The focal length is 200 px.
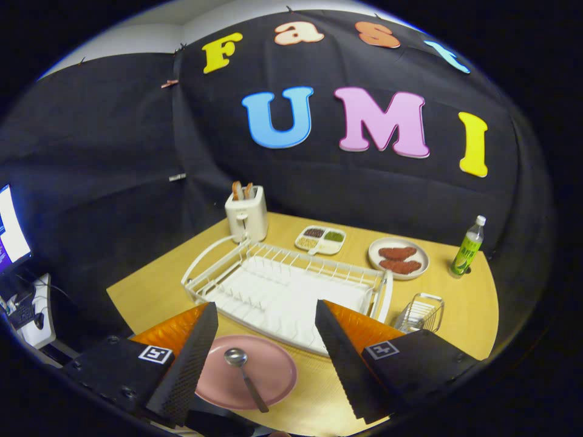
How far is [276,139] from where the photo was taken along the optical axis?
79.6 centimetres

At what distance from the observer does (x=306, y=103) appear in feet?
2.200

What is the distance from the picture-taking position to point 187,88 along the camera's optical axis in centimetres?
77.7

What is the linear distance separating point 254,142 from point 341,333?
0.909 metres

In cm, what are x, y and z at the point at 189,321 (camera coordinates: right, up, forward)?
(-5.9, -7.1, 9.3)

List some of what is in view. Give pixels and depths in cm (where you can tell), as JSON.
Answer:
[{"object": "white wire dish rack", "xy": [286, 285]}, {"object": "green label", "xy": [467, 246]}, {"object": "slim metal spoon", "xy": [243, 376]}, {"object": "round pink plate", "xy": [274, 364], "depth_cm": 24.5}, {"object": "light wooden table", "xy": [469, 315]}, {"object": "white toaster", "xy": [246, 217], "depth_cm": 61.4}]

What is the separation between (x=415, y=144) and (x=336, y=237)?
510 millimetres

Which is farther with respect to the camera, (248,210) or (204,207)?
(204,207)

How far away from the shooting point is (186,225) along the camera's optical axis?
1.040 m

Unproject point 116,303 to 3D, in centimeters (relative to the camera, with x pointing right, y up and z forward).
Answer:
(-47.6, -27.1, 33.7)

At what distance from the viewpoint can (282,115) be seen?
0.730 meters

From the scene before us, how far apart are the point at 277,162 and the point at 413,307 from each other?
2.614 feet

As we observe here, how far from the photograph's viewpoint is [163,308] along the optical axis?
361 millimetres

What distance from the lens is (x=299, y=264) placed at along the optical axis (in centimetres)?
53.9

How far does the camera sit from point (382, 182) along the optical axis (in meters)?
0.718

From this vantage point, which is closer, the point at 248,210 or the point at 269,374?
the point at 269,374

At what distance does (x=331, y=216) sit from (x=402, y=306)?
0.565m

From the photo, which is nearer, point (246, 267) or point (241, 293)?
point (241, 293)
